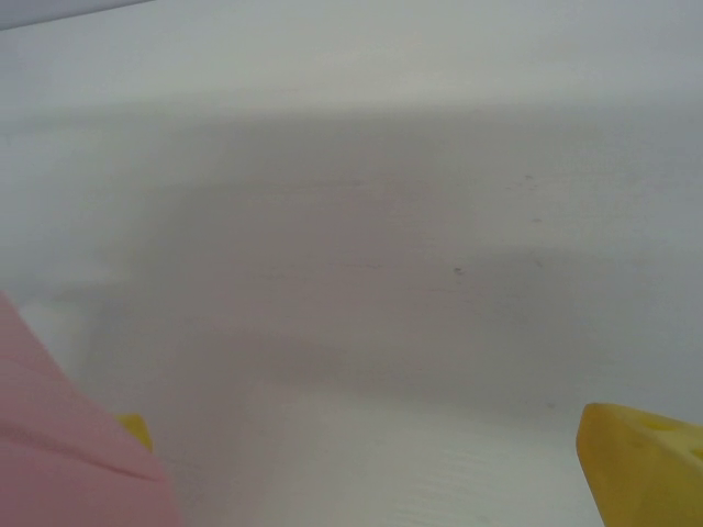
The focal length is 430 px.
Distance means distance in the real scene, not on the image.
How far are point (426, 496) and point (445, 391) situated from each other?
1.93 inches

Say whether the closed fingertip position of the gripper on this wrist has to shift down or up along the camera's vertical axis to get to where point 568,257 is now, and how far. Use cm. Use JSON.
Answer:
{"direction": "up", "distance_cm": 3.9}

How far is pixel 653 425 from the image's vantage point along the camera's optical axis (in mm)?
80

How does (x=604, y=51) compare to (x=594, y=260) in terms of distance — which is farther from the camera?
(x=604, y=51)

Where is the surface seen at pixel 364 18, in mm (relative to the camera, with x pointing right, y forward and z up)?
(9, 364, 210)

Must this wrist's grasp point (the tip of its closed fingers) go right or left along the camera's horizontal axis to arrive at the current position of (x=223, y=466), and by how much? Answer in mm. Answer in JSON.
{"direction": "left", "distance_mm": 71}

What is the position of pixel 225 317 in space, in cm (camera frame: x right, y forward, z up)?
(-8.1, 27.1, -3.4)

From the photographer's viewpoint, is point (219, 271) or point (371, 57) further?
point (371, 57)

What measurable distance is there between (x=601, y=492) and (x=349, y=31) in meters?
0.372

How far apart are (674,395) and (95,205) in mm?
408

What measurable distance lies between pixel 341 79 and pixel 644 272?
25.0cm

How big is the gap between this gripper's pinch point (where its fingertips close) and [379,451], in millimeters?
132

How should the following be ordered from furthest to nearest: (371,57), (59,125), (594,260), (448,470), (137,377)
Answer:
(59,125), (371,57), (137,377), (594,260), (448,470)

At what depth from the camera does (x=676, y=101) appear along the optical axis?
25.0 cm

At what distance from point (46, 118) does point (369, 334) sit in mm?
424

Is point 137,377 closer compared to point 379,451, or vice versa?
point 379,451

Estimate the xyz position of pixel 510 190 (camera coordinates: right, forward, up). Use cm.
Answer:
(9.3, 25.5, 4.4)

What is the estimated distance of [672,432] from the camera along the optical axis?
76mm

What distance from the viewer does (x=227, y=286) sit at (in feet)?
0.922

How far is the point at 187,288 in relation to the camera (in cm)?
28.9

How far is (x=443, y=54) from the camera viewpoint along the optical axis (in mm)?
320

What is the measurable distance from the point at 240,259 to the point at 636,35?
30.0 cm

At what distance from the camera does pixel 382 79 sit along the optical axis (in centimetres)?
32.5

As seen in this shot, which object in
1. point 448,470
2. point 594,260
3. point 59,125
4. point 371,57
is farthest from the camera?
point 59,125

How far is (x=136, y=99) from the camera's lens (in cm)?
40.5

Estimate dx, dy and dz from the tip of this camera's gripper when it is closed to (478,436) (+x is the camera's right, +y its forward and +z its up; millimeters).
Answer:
(58, 109, -47)

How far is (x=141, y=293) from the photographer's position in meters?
0.299
